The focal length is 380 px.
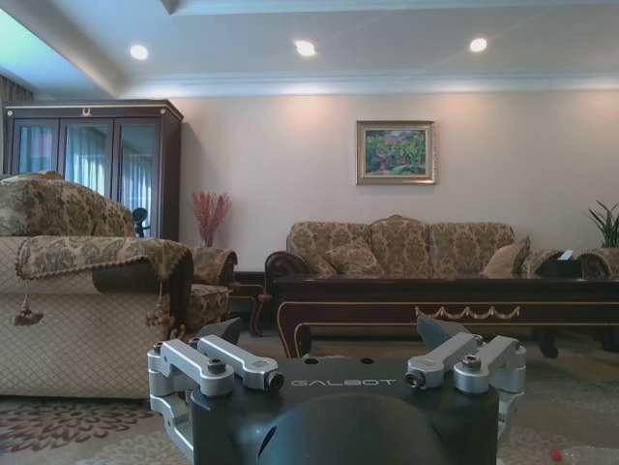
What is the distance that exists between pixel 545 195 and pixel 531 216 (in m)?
0.254

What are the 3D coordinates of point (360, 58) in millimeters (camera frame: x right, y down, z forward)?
(473, -1707, 3614)

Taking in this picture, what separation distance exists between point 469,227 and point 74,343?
310.8 centimetres

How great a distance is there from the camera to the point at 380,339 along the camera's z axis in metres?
2.740

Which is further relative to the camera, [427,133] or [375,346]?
[427,133]

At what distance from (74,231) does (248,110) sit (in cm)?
249.8

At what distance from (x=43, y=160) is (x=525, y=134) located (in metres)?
4.688

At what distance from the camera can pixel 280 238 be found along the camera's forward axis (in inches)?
149.17

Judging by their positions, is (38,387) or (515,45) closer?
(38,387)

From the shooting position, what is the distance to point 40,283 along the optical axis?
138.7 cm

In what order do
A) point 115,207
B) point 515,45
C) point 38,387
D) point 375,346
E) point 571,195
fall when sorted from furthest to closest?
point 571,195
point 515,45
point 375,346
point 115,207
point 38,387

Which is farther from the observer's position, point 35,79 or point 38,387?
point 35,79

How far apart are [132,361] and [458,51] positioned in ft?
11.860

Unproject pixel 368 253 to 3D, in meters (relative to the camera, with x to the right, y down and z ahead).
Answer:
(0.500, 0.134, 3.324)

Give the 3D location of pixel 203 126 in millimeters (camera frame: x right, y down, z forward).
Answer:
(-1098, -1144, 3904)

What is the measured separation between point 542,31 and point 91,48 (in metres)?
3.922

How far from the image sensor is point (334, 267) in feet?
10.473

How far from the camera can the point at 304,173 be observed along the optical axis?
150.76 inches

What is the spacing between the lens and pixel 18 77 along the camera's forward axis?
3.571 metres

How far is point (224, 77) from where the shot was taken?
391.6 centimetres

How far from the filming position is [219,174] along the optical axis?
3.860 metres

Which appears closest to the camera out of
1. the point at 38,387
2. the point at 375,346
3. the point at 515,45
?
the point at 38,387

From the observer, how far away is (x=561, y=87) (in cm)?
379.6
